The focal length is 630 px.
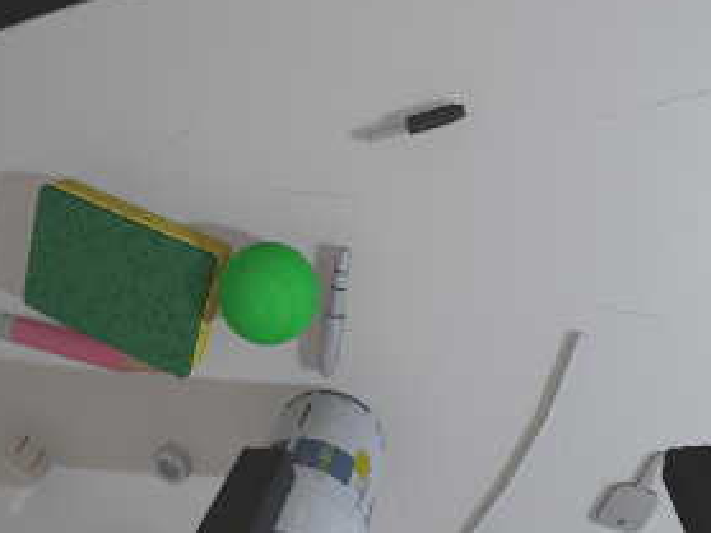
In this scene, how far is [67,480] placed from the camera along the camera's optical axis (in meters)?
0.343

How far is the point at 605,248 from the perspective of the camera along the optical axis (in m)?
0.255

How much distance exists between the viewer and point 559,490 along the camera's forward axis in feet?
0.954

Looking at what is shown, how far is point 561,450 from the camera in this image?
28.4cm

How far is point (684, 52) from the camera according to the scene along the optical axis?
22.7 centimetres

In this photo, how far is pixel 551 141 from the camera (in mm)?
247

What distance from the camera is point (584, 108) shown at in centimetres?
24.1

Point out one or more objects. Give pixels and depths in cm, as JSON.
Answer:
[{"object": "ball", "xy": [268, 294], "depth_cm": 24.2}, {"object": "plug", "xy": [421, 121], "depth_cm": 24.7}, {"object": "marker", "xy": [67, 345], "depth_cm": 29.9}, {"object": "sponge", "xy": [123, 276], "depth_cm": 27.0}, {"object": "key", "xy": [630, 501], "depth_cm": 28.2}, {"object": "nut", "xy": [166, 467], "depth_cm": 32.1}]

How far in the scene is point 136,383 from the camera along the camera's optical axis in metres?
0.314

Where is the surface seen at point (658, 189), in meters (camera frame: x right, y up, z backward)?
(0.127, 0.033, -0.244)
